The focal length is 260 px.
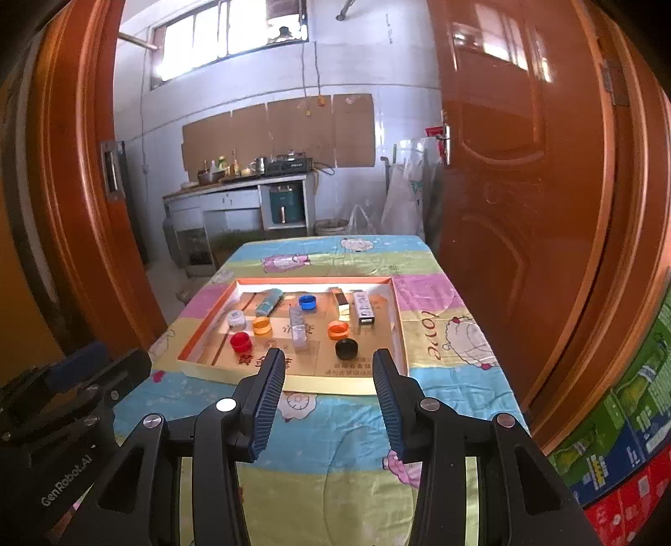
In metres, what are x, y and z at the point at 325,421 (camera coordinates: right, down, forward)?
(-0.006, 0.144, 0.254)

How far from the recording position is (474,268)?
82.3 cm

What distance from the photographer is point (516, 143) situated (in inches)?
18.02

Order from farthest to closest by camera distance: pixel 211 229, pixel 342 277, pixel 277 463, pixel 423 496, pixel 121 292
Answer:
pixel 211 229, pixel 342 277, pixel 121 292, pixel 277 463, pixel 423 496

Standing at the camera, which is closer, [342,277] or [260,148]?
[342,277]

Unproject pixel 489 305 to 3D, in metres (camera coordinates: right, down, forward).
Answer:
(0.510, 0.059, 0.724)

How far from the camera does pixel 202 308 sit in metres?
0.46

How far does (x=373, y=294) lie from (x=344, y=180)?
6.041 feet

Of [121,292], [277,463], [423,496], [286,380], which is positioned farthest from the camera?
[121,292]

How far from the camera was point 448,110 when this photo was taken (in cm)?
78.6

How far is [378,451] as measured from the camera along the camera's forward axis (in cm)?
21.6

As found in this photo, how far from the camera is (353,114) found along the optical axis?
1.78m

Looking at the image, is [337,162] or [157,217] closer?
[337,162]

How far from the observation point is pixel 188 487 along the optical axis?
6.85 inches

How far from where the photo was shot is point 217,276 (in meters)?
0.58

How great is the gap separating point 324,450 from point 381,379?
17.9 centimetres

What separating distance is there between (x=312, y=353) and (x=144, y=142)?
2.97 meters

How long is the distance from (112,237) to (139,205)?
2795 millimetres

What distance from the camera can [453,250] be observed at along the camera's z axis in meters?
1.00

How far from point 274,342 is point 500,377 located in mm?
320

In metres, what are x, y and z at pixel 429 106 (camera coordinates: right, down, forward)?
(0.836, -1.531, 1.689)

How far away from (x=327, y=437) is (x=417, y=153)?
88.17 inches

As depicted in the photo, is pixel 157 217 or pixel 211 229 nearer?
pixel 211 229
